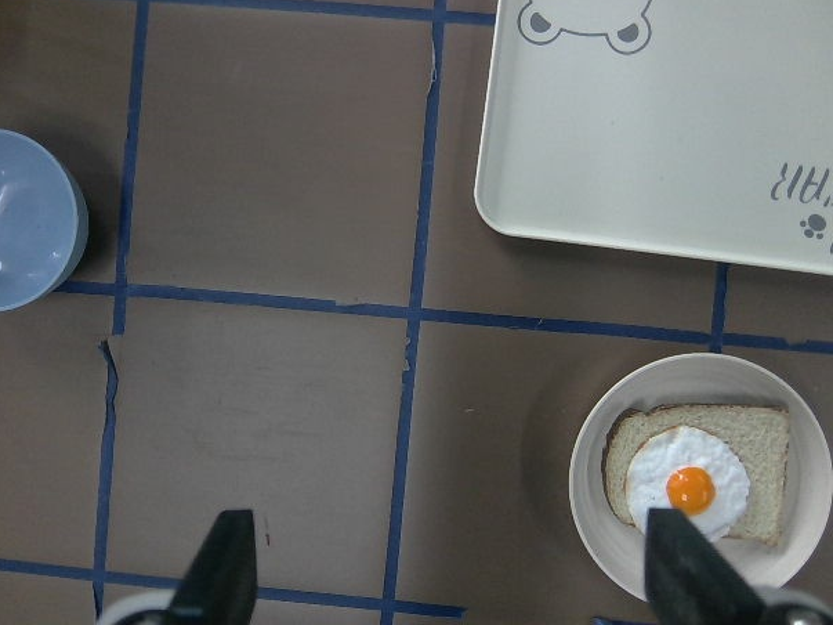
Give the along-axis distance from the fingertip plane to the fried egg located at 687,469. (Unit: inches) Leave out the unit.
12

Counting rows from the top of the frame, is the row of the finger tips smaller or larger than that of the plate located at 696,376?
Larger.

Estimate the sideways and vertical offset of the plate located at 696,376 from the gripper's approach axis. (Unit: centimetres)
right 22 / down 4

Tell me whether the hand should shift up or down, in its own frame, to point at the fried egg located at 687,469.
down

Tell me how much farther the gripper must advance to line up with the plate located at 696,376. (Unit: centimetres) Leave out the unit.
34

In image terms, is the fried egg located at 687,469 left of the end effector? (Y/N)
N.

